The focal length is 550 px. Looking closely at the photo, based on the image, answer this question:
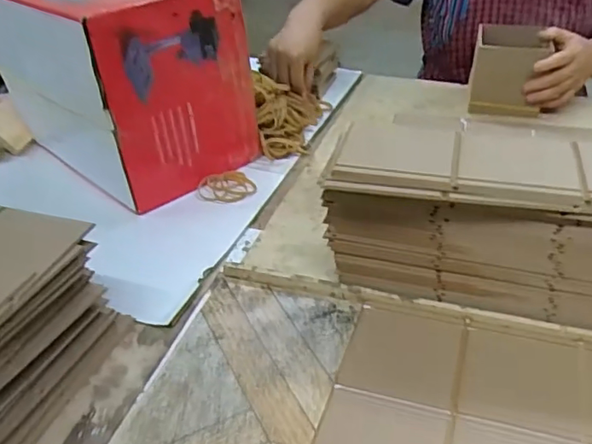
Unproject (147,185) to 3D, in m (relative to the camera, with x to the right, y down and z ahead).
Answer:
(-0.195, -0.044, 0.749)

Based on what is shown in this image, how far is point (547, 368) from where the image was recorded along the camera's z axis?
0.50 meters

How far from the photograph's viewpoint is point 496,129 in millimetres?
897

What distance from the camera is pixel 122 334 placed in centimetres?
57.6

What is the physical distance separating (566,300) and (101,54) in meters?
0.55

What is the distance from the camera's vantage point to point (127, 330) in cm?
58.2

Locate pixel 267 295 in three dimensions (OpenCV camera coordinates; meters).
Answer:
(-0.031, 0.083, 0.609)

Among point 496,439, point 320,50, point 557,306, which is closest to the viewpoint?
point 496,439

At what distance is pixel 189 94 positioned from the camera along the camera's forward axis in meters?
0.74

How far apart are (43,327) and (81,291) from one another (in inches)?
2.15

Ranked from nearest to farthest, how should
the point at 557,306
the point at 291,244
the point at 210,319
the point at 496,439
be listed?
the point at 496,439
the point at 557,306
the point at 210,319
the point at 291,244

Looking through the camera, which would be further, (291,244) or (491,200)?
(291,244)

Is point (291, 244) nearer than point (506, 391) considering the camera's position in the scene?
No

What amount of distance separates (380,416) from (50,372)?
30.5 cm

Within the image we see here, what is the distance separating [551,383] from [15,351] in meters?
0.48

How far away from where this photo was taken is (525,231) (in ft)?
1.62

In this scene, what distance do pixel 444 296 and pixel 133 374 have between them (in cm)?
32.7

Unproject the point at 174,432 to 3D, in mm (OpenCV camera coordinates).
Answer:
(-107, 185, 471)

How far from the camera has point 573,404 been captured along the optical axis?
469 millimetres

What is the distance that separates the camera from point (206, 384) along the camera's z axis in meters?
0.51

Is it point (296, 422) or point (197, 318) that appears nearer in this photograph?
point (296, 422)

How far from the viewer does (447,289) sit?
56.3 cm

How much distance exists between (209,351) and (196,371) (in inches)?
1.06
